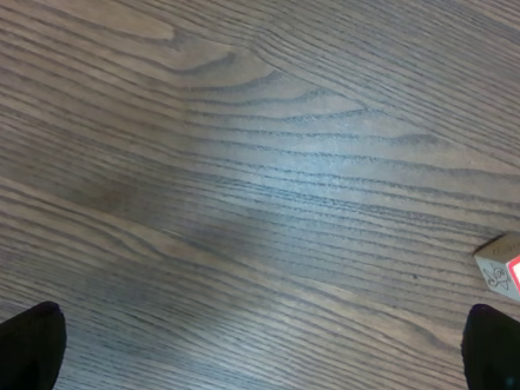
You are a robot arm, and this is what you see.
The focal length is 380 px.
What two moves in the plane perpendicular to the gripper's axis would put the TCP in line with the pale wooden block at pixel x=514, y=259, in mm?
right by 160 millimetres; down by 71 millimetres

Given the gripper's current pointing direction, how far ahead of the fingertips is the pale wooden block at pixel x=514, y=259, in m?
0.122 metres

